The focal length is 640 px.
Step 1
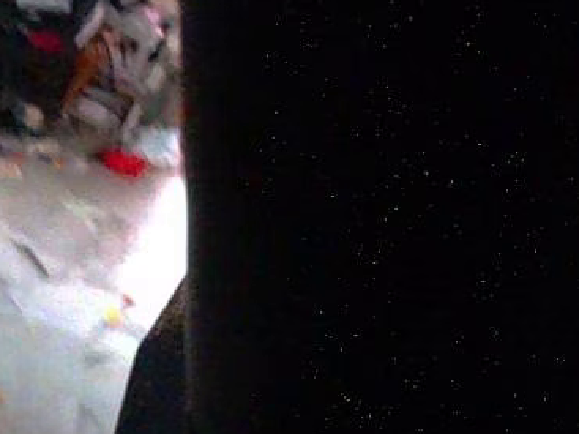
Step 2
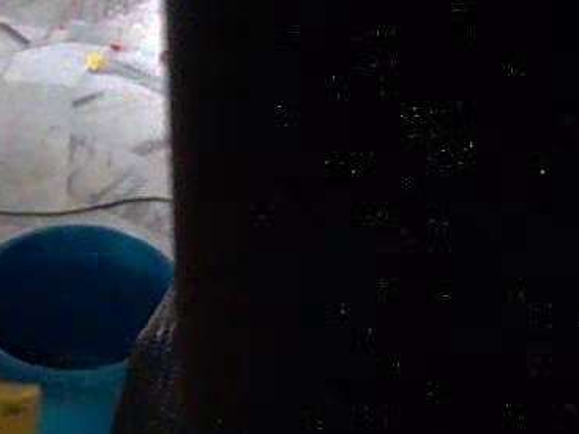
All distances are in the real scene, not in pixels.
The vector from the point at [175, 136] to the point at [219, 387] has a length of 0.022 m.
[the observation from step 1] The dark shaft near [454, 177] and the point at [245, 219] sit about 0.018 m from each other.
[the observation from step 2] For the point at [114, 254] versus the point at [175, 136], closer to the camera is the point at [175, 136].
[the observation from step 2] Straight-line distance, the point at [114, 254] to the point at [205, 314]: 0.874 m.
